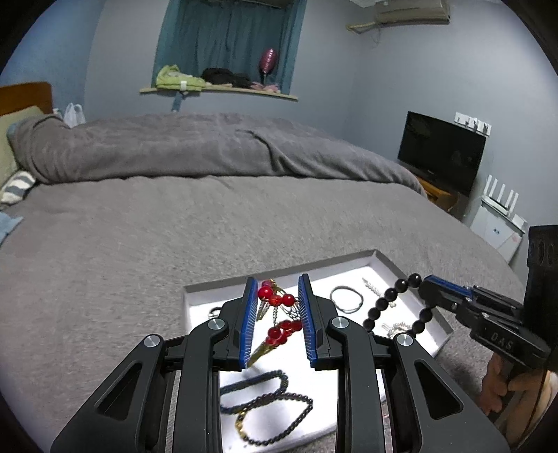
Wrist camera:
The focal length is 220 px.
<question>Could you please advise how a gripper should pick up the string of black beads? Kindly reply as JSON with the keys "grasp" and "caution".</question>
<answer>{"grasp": "Pinch the strand gently between the fingertips and lift it slowly", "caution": "Let it hang freely and avoid tugging, so that it does not snag or snap"}</answer>
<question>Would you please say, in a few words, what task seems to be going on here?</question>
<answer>Moving beaded jewellery with a gripper</answer>
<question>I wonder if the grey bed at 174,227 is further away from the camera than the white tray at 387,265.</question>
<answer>yes</answer>
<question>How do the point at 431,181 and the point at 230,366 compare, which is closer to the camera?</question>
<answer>the point at 230,366</answer>
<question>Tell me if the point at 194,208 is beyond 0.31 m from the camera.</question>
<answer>yes</answer>
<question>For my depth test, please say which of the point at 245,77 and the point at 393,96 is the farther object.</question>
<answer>the point at 245,77</answer>
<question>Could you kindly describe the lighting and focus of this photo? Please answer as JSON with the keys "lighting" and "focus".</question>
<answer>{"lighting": "Fairly even and soft indoor light", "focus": "Mostly clear, with the main objects easy to make out"}</answer>
